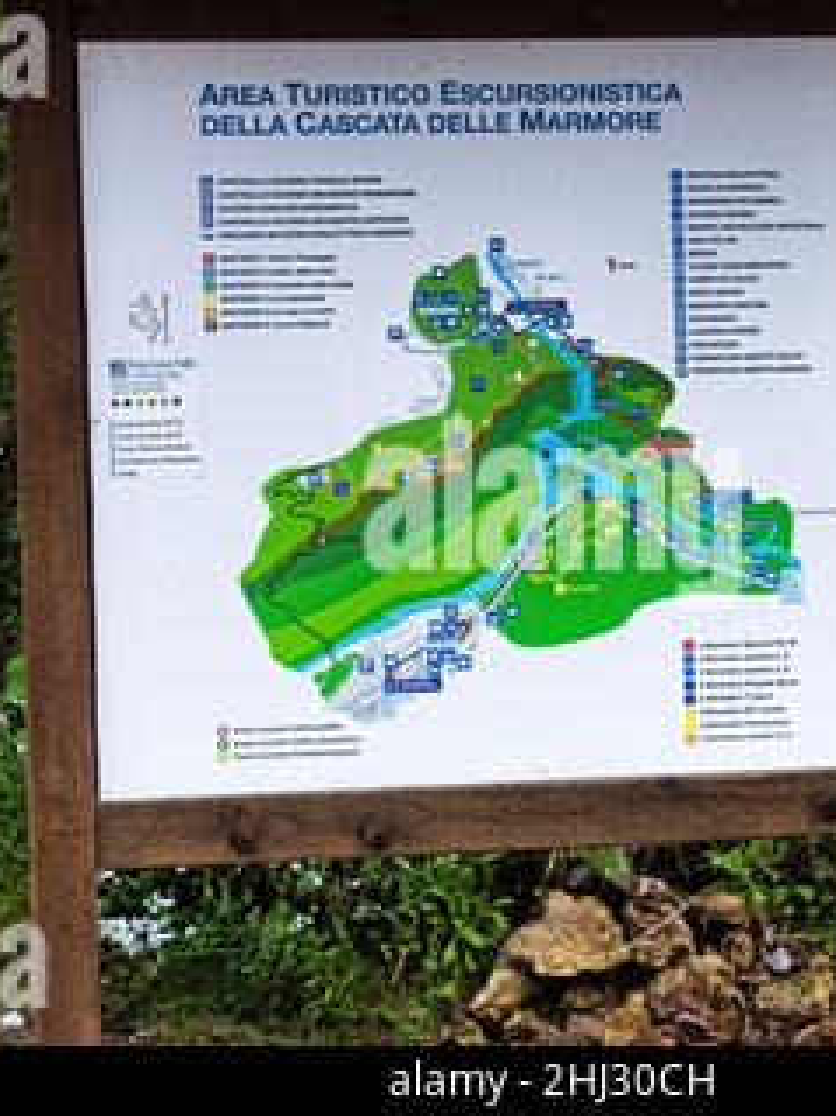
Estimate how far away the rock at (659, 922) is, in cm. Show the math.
Edges: (657, 879), (657, 967)
Actual size ≈ 23.3 cm
Size in the image = 967 - 879 = 88 px
Focal length ≈ 1830 px
Depth = focal length * actual size / size in the image = 1830 * 23.3 / 88 = 484.5 cm
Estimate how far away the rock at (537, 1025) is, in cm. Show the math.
Edges: (503, 1034), (563, 1034)
Actual size ≈ 14.9 cm
Size in the image = 563 - 503 = 60 px
Depth = focal length * actual size / size in the image = 1830 * 14.9 / 60 = 454.4 cm
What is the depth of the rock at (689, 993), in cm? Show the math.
Edges: (645, 999), (744, 1000)
Actual size ≈ 25.1 cm
Size in the image = sqrt((744 - 645)^2 + (1000 - 999)^2) = 99 px
Depth = focal length * actual size / size in the image = 1830 * 25.1 / 99 = 464.0 cm
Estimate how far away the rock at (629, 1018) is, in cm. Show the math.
Edges: (630, 993), (629, 1044)
Actual size ≈ 12.7 cm
Size in the image = sqrt((630 - 629)^2 + (1044 - 993)^2) = 51 px
Depth = focal length * actual size / size in the image = 1830 * 12.7 / 51 = 455.7 cm
